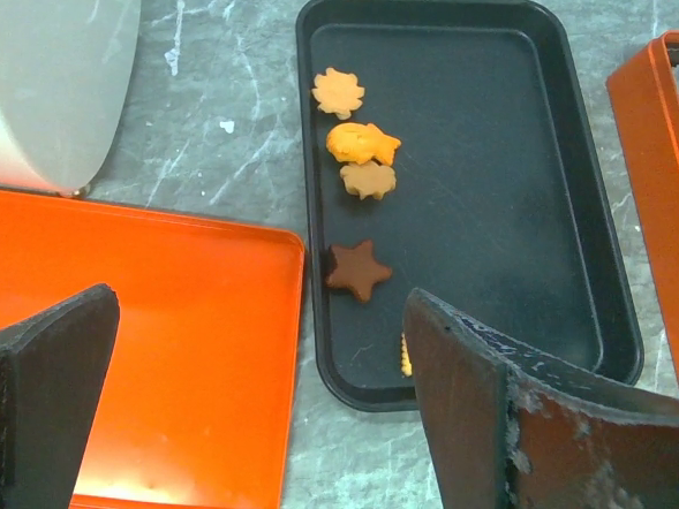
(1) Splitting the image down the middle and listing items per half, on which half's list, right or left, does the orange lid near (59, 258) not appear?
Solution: Right
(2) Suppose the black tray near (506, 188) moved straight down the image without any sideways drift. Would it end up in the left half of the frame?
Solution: No
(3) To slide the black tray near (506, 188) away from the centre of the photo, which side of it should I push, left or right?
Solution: Left
